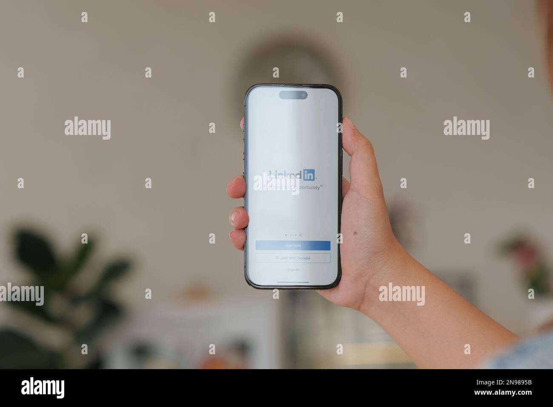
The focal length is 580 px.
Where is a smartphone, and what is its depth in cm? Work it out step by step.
Pixel: (292, 186)
Edges: (292, 85), (292, 288)
Size in pixels = 288 - 85 = 203 px
Physical size: about 14.7 cm
Depth = focal length * physical size / size in pixels = 580 * 14.7 / 203 = 42.0 cm
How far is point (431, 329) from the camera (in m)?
0.39
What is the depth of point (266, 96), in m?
0.43
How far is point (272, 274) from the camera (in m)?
0.41
